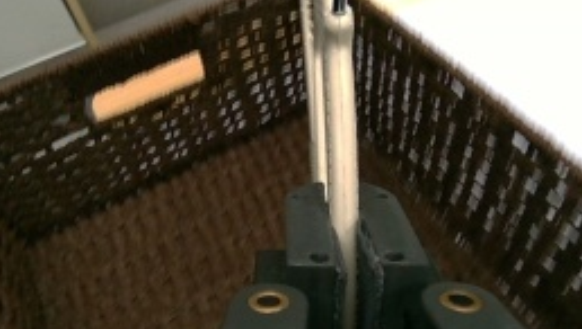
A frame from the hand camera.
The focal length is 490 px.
- From this vantage point, how far off is the spot at pixel <391, 264>?
[1] 4.0 centimeters [2] 7.8 centimeters
- 2
- Tell me if the spot at pixel <289, 21> is nearer to the camera than 20 centimeters.
[1] Yes [2] No
- 2
- what depth is the spot at pixel <562, 32> at
[1] 44.5 centimeters [2] 24.3 centimeters
- 1
- Say how much deeper the spot at pixel <366, 149> sits than the spot at pixel <391, 262>.
[1] 6.3 centimeters [2] 61.0 centimeters [3] 13.4 centimeters [4] 28.5 centimeters
- 4
- Say the depth of the spot at pixel <7, 305>.
[1] 26.0 centimeters [2] 55.2 centimeters [3] 247.8 centimeters [4] 116.9 centimeters
- 1
- Can you tell if the spot at pixel <438, 309> is more than 10 centimeters away from the camera?
[1] Yes [2] No
- 2
